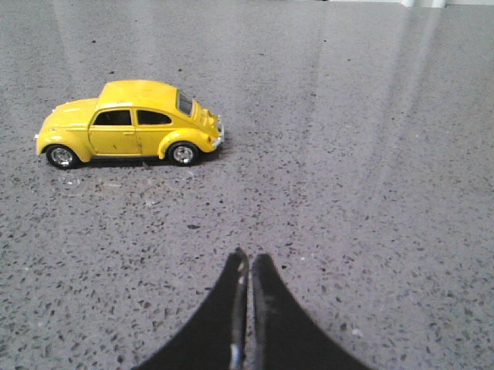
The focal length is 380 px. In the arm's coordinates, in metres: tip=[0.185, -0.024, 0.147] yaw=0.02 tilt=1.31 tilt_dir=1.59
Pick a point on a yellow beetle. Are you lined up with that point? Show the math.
Yellow beetle: at (140, 117)
Going straight down, the gripper lands at: (251, 349)
Error right in the image ≈ -0.061 m
Error up in the image ≈ 0.117 m
Image right, in the arm's axes = (cos(yaw), sin(yaw)) = (cos(0.02), sin(0.02)) = (1.000, 0.020)
Image up, in the arm's axes = (-sin(yaw), cos(yaw)) = (-0.020, 1.000)
Move = error right × image right + error up × image up = -0.061 × (1.000, 0.020) + 0.117 × (-0.020, 1.000) = (-0.063, 0.116) m
New position = tip + move = (0.185, -0.024) + (-0.063, 0.116) = (0.122, 0.092) m
Distance to move = √((-0.063)² + 0.116²) = 0.132 m
Lined up (within 0.02 m)? 0.132 ≥ 0.02, so no
